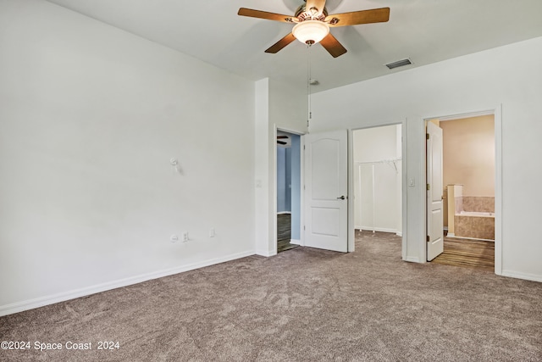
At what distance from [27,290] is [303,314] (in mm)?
2511

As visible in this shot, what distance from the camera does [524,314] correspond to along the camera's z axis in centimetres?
246

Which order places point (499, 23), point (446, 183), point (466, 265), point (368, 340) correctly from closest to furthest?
point (368, 340), point (499, 23), point (466, 265), point (446, 183)

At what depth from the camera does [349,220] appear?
485 cm

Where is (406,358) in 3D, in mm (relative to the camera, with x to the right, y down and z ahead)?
(885, 1153, 1848)

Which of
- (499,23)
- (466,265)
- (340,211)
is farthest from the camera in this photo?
(340,211)

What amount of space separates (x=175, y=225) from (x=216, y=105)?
183cm

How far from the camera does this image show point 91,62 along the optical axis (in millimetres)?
3014

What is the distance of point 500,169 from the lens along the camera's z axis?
3.57m

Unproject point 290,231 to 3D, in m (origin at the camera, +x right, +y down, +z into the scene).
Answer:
(0.48, 1.26, 7.15)

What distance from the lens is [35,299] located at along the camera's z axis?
262cm

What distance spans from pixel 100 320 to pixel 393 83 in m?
4.78

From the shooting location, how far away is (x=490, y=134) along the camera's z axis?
6508 mm

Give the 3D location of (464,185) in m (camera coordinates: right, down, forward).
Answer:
(4.60, 0.10, 6.75)

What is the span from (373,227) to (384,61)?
422 centimetres

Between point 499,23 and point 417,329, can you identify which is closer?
point 417,329

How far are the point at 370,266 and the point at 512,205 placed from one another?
189 centimetres

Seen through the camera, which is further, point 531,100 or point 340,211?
point 340,211

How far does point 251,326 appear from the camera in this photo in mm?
2260

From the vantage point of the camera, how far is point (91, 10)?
288cm

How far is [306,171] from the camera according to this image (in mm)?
5312

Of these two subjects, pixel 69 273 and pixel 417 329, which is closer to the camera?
pixel 417 329

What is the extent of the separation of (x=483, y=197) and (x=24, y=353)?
803 cm
